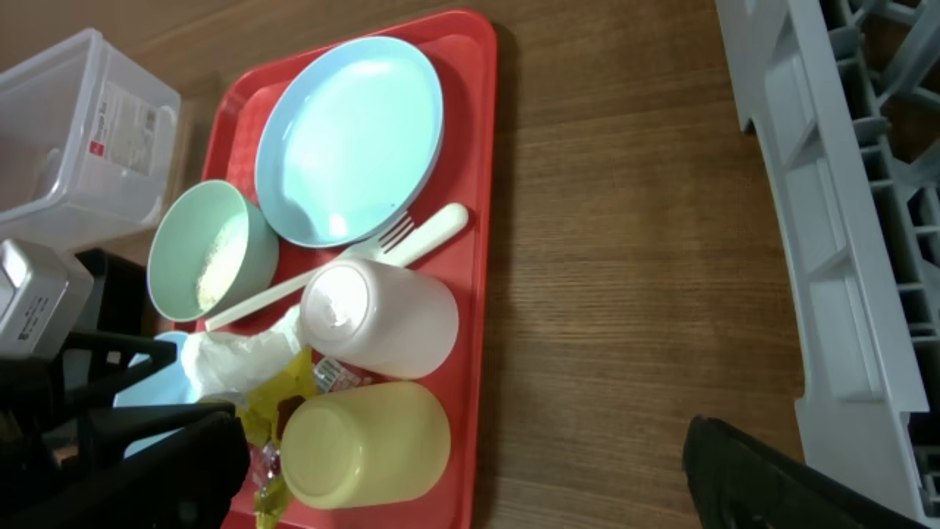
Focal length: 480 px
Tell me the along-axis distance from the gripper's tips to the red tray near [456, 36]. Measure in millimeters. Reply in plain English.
For the fingertips to be even with the red tray near [456, 36], the arm must advance 357 mm.
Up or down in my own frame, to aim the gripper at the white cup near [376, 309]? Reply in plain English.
In the end effector's frame, the vertical direction toward the white cup near [376, 309] is down.
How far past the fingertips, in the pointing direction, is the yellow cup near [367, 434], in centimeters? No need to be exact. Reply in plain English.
In the pointing direction, the distance still to close between the jaws and the yellow cup near [367, 434] is 11 cm.
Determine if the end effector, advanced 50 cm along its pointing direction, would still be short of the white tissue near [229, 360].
no
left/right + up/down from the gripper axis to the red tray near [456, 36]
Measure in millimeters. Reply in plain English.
Aligning the claw with the red tray near [456, 36] in gripper coordinates takes 10 mm to the left and 79 mm up.
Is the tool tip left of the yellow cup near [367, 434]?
no
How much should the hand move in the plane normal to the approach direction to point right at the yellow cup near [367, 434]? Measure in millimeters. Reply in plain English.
Aligning the claw with the yellow cup near [367, 434] in gripper coordinates takes 50 mm to the left and 109 mm down.
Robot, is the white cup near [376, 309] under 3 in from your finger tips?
no
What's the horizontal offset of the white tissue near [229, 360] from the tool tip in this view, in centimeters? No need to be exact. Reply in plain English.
Lining my fingers up with the white tissue near [229, 360] takes a sideways move of 16 cm to the left.
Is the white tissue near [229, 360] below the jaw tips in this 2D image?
No.
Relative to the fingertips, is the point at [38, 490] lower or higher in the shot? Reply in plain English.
In the shot, the point at [38, 490] appears lower than the fingertips.
